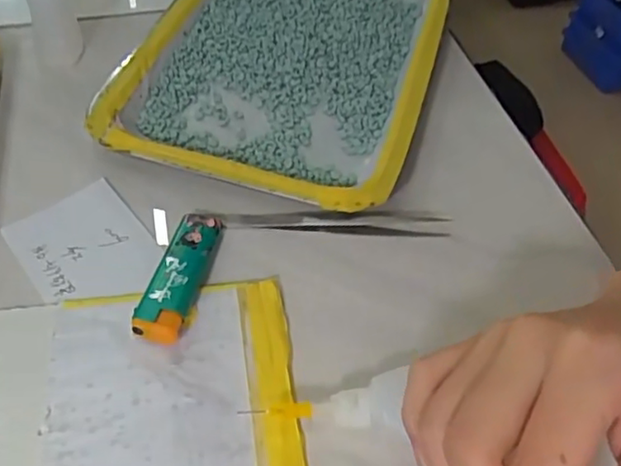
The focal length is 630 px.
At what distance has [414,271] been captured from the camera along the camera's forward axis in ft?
1.098

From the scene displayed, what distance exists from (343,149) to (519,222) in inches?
4.28

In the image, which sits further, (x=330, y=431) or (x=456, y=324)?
(x=456, y=324)

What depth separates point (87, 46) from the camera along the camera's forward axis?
454 millimetres

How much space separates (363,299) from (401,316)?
0.020m

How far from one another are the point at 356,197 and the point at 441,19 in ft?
0.660

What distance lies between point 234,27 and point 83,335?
259 millimetres

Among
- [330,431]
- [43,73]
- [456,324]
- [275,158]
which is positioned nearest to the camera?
[330,431]

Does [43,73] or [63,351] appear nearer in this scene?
[63,351]

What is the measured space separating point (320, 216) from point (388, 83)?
0.134 m

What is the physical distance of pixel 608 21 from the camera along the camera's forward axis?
1899 mm

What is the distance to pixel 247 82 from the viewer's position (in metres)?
0.422

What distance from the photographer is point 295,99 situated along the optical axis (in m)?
0.418

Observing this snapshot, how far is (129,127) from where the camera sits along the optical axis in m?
0.379

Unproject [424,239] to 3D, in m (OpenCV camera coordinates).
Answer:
(0.061, 0.003, 0.348)

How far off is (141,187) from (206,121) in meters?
0.069

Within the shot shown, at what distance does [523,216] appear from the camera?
368 millimetres

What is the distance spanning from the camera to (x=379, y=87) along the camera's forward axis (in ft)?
1.391

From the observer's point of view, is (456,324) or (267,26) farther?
(267,26)

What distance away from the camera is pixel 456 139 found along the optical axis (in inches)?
15.66

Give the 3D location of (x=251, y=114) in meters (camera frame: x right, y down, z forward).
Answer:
(-0.038, -0.076, 0.406)

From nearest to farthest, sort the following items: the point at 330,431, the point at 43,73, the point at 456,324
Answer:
the point at 330,431 → the point at 456,324 → the point at 43,73

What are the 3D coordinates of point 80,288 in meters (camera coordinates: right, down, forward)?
(-0.116, 0.028, 0.312)
